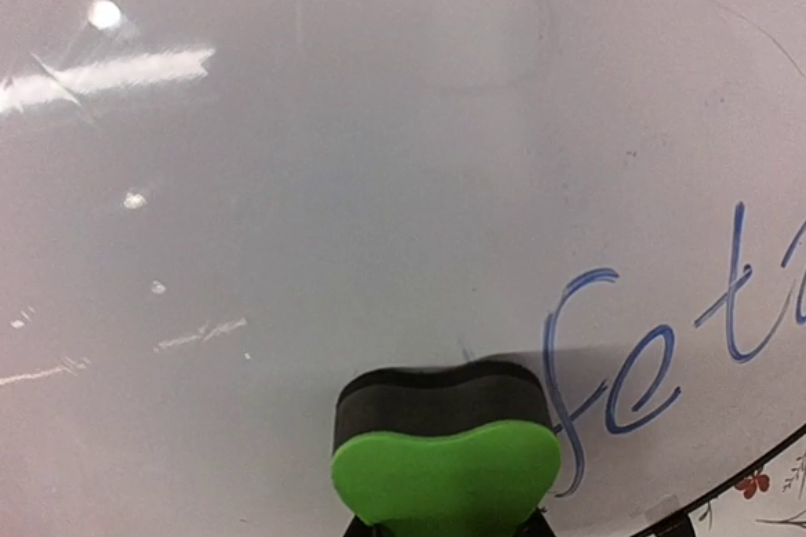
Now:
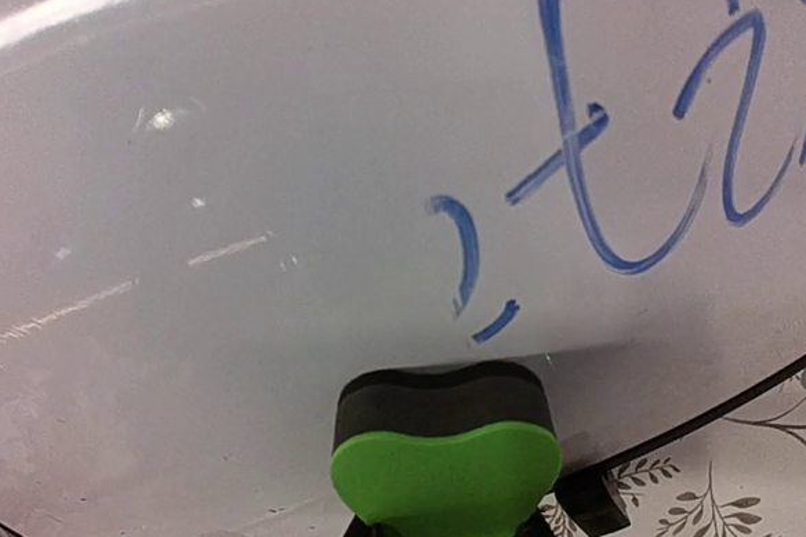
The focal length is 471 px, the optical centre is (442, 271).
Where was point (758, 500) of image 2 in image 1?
out of view
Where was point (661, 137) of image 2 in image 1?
moved
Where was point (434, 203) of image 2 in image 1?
moved
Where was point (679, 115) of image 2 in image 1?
moved
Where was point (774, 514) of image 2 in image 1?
out of view
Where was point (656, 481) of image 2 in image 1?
out of view
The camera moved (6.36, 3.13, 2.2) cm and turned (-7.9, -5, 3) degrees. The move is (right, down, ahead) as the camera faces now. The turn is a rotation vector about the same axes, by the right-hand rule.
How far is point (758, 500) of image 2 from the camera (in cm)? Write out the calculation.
In image 1: out of view, so can't triangulate
Estimated depth ~ 12.5 cm
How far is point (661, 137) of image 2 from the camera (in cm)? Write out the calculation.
In image 1: it moved, so can't triangulate
Estimated depth ~ 6.4 cm
